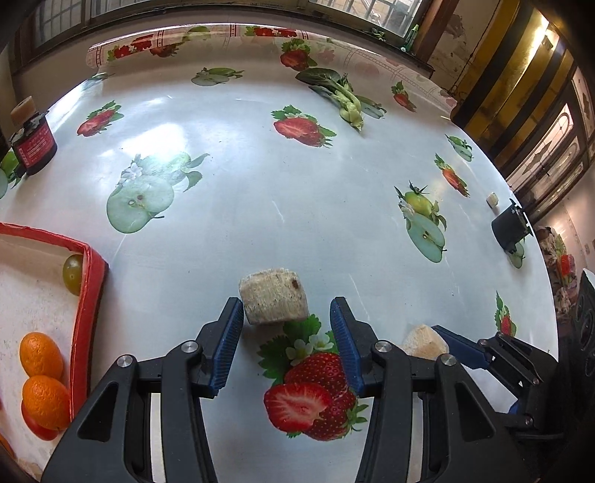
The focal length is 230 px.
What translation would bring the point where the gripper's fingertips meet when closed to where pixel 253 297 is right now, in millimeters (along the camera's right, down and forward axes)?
(-16, -8, -18)

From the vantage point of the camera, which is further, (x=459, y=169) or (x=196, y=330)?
(x=459, y=169)

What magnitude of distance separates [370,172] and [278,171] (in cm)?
10.4

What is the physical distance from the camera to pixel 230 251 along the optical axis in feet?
0.49

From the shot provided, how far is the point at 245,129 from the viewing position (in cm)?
21.9

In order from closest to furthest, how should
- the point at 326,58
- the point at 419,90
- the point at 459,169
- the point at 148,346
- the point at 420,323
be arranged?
the point at 148,346, the point at 420,323, the point at 459,169, the point at 326,58, the point at 419,90

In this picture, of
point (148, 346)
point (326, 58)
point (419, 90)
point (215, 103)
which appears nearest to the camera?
point (148, 346)

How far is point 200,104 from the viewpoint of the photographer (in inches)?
9.13

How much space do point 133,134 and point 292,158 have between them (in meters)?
0.18

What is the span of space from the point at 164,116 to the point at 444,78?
1473 mm

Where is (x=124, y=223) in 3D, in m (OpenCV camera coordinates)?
(-0.121, -0.015, 0.140)

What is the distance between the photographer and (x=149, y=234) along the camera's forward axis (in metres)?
0.14

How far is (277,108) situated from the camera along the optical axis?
10.10 inches

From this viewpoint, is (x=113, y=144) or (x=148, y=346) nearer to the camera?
(x=148, y=346)

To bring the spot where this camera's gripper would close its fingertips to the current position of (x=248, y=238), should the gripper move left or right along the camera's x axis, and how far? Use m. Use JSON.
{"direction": "left", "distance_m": 0.025}

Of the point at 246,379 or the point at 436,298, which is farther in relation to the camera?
the point at 436,298

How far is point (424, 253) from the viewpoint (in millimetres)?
191

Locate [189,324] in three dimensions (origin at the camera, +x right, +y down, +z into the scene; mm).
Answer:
(-57, 48, 121)

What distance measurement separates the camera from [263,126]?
228 mm

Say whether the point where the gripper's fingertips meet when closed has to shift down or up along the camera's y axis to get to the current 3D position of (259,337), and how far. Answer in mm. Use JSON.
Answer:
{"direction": "down", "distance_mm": 20}

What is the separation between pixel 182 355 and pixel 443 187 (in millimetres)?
350

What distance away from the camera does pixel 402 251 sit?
0.18 m

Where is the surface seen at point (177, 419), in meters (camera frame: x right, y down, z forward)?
(-0.030, 0.048, 0.044)

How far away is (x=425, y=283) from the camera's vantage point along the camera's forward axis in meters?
0.17

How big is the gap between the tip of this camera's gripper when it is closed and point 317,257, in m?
0.05

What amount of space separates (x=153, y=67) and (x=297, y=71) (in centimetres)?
28.0

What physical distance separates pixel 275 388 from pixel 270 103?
1.005 ft
